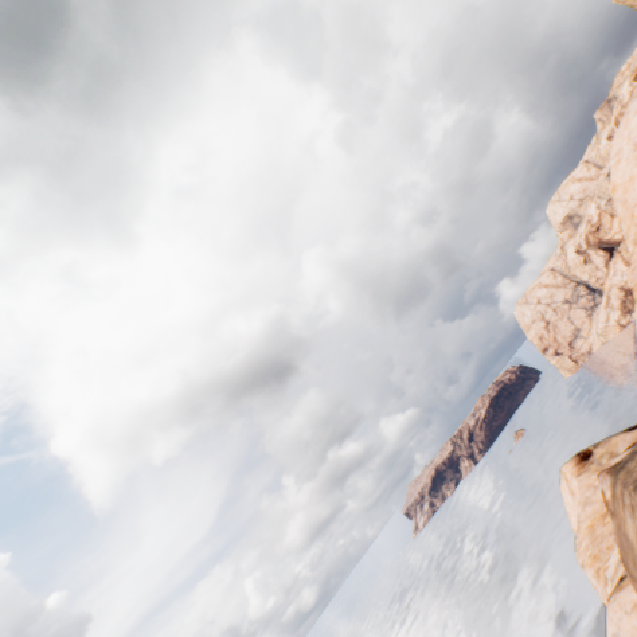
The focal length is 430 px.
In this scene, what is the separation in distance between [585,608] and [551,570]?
14448mm

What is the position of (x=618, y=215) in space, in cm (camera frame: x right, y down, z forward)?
(1084, -368, 1536)

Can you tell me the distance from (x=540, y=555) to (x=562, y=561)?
8.49m

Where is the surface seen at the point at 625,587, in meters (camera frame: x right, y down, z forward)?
(8.42, 7.38, 11.57)

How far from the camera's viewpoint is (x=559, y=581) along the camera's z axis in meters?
60.9

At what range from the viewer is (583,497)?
19914 millimetres

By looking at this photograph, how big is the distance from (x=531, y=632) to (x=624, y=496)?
69162 millimetres

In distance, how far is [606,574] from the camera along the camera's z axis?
1505cm

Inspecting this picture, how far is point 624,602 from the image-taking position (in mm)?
11288

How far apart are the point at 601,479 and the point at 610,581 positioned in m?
8.94

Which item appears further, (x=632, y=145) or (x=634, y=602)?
(x=632, y=145)

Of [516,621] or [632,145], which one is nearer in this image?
[632,145]

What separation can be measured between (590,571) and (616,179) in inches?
599

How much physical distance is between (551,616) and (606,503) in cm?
6509

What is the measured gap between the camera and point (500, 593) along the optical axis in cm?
7614

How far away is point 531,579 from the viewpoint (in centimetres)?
6894

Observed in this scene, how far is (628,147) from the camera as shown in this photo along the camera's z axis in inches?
595

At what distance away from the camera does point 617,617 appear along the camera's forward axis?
37.1 ft

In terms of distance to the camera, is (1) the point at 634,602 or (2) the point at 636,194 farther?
(2) the point at 636,194

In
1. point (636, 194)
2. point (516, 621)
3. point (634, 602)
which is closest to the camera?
point (634, 602)

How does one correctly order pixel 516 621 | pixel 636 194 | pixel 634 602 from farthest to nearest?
1. pixel 516 621
2. pixel 636 194
3. pixel 634 602

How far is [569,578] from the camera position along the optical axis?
194ft

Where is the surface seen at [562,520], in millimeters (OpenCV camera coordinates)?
(42369, 35039, 73424)
